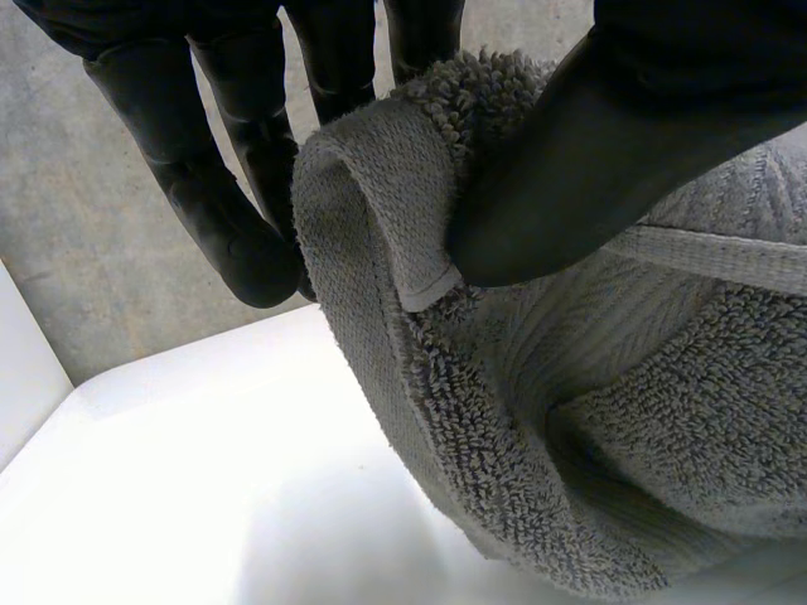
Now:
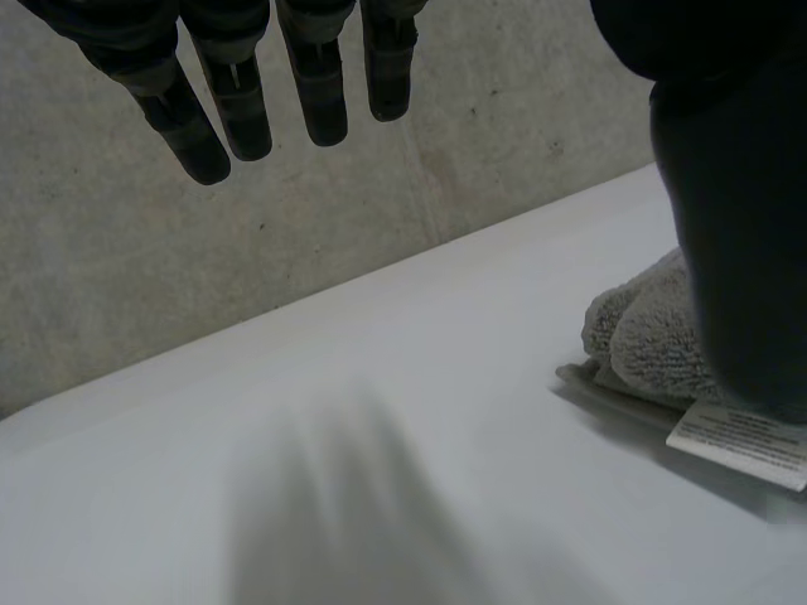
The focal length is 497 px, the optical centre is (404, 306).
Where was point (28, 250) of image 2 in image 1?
[113, 235]
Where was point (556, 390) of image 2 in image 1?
moved
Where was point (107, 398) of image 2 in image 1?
[175, 373]
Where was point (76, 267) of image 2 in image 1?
[152, 252]
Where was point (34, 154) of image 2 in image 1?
[124, 150]
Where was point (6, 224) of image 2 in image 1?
[97, 212]
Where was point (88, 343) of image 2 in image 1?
[159, 319]
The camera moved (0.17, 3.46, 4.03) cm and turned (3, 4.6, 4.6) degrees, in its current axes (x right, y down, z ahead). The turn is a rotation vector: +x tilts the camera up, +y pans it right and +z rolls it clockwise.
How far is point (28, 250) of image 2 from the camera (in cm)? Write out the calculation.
In image 1: (113, 235)
Lens distortion: small
With the camera's turn undone = (113, 235) rotated by (-3, -4.6, -4.6) degrees = (54, 285)
Shift in y = 285 - 250 = 35 px
Pixels from centre = 285 - 306 = -21 px
Depth = (focal length · move down - pixels from centre · move ahead) / shift = (497 · 3.46 - (-21) · 4.03) / 35 = (1719.62 - (-84.63)) / 35 = 1804.25 / 35 = 51.5 cm
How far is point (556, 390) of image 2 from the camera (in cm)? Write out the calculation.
In image 1: it moved, so can't triangulate
Depth by eye ≈ 25.8 cm
